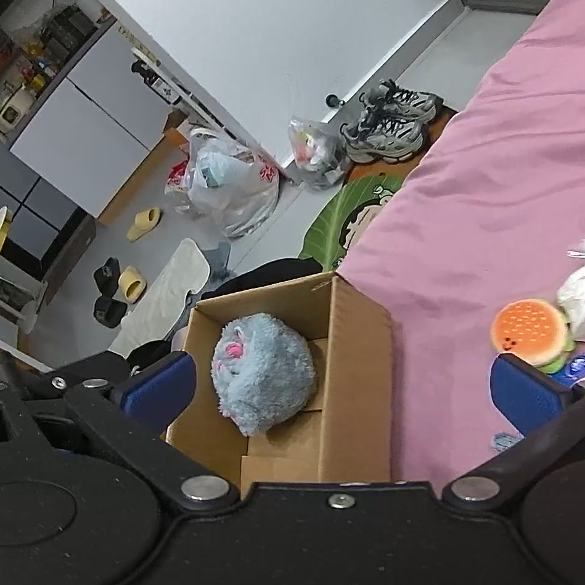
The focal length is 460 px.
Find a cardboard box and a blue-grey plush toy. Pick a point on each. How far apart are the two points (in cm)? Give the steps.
Cardboard box: pixel (340, 437), depth ≈ 26.9 cm
Blue-grey plush toy: pixel (261, 360), depth ≈ 34.2 cm
Gap in the image plane ≈ 6.8 cm
Depth gap = 34.2 − 26.9 = 7.3 cm
Total distance = √(gap in the image plane² + depth gap²) = √(6.8² + 7.3²) = 10.0 cm
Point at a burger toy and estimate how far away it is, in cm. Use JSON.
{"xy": [529, 329], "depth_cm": 27.8}
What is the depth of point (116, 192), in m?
2.215
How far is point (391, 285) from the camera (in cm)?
40.0
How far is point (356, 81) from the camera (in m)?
1.381
